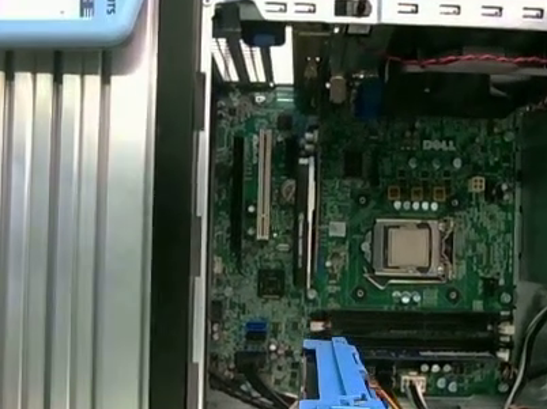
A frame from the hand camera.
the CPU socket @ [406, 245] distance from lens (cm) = 42.8
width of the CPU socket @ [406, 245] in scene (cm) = 5.5
